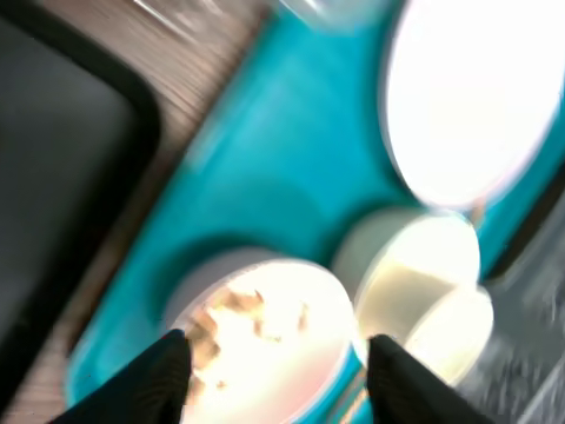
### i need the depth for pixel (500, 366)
331 mm

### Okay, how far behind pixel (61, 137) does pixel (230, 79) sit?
30 mm

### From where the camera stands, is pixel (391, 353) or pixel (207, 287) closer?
pixel (391, 353)

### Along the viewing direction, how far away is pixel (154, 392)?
70 mm

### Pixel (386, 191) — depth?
281 mm

